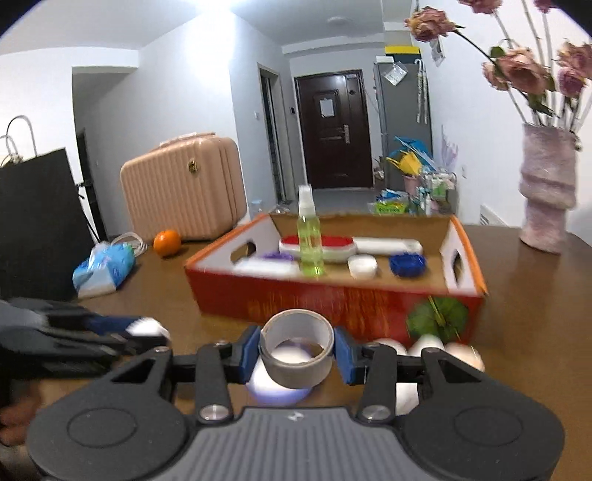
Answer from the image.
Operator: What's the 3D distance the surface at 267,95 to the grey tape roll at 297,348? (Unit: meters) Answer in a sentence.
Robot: The Euclidean distance from the surface at 267,95 to the grey tape roll at 297,348 measures 3.8 metres.
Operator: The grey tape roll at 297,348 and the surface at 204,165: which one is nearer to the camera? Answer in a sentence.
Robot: For the grey tape roll at 297,348 versus the surface at 204,165, closer to the camera is the grey tape roll at 297,348.
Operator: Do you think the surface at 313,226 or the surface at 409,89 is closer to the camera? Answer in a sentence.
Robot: Of the surface at 313,226 and the surface at 409,89, the one in front from the camera's view is the surface at 313,226.
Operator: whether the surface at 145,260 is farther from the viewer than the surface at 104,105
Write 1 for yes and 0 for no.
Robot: 0
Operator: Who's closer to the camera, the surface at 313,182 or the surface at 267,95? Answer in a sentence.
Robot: Weighing the surface at 313,182 against the surface at 267,95 for camera distance, the nearer is the surface at 267,95.
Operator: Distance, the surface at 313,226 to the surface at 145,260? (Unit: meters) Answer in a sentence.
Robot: The distance from the surface at 313,226 to the surface at 145,260 is 0.4 metres.
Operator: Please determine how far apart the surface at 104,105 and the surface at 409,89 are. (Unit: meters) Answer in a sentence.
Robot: The surface at 104,105 and the surface at 409,89 sit about 3.9 metres from each other.
